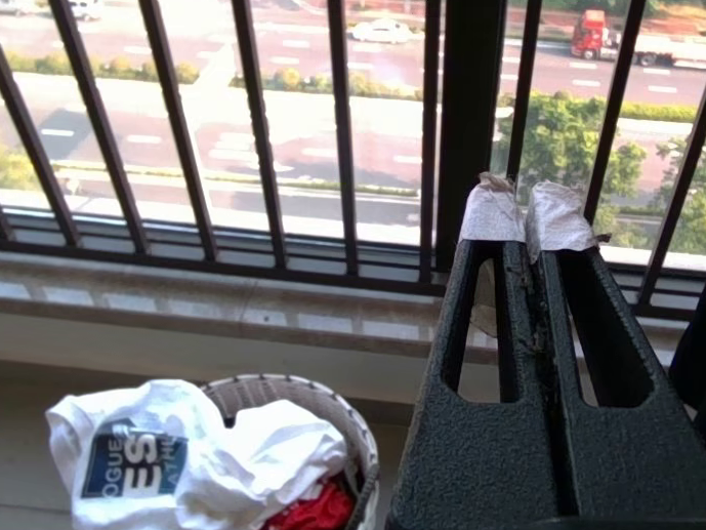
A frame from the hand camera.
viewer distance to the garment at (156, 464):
87.2 centimeters
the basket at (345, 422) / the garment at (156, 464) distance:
24.4 centimeters
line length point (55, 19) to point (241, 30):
25.4 centimeters
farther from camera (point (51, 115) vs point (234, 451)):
point (51, 115)
